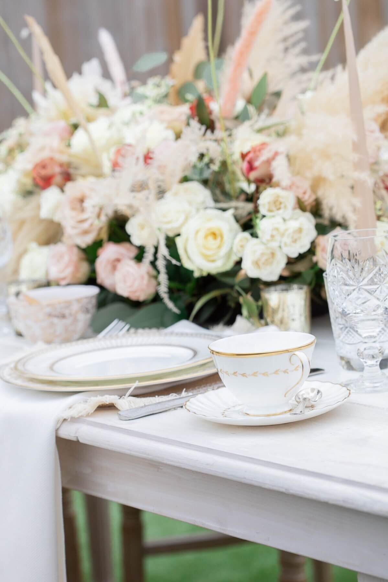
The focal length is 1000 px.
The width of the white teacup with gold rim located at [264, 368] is 8cm.
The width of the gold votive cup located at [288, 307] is 6cm.
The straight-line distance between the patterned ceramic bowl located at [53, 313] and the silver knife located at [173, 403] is 36cm.
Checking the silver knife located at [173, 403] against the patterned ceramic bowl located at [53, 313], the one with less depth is the silver knife.
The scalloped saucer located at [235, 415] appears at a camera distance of 86cm.
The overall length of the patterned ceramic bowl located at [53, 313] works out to 11cm.
